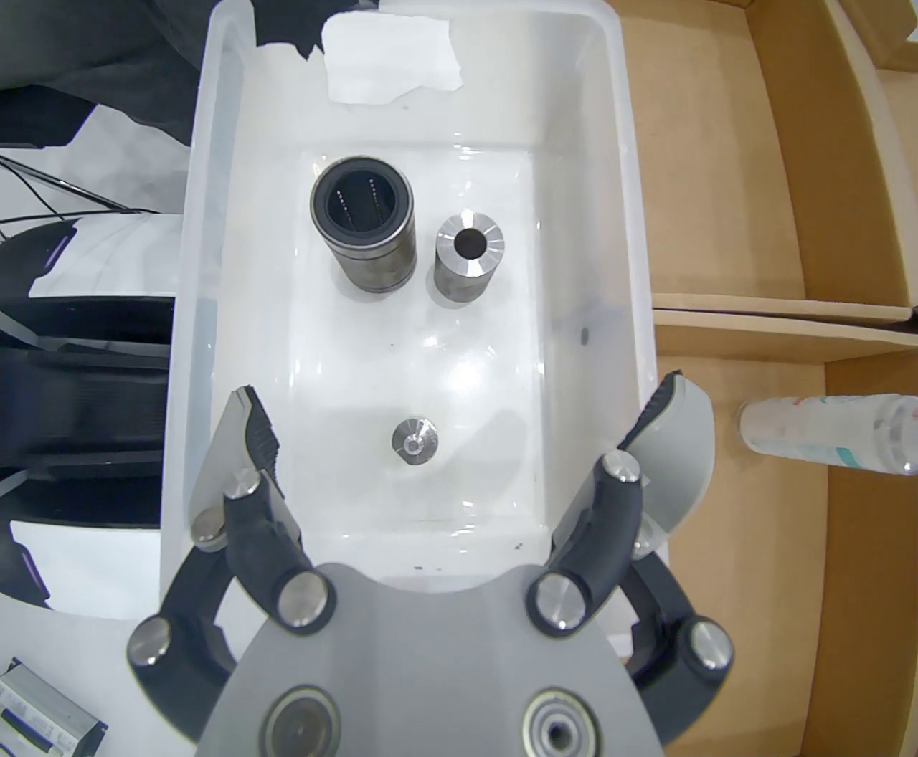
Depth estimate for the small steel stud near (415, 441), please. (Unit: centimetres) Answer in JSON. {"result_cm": 17.9}
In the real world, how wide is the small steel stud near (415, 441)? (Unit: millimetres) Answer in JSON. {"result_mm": 24}
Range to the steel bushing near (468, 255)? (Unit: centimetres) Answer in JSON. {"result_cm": 19.5}
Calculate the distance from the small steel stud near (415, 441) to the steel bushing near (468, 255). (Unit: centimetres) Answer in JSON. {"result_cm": 10.7}
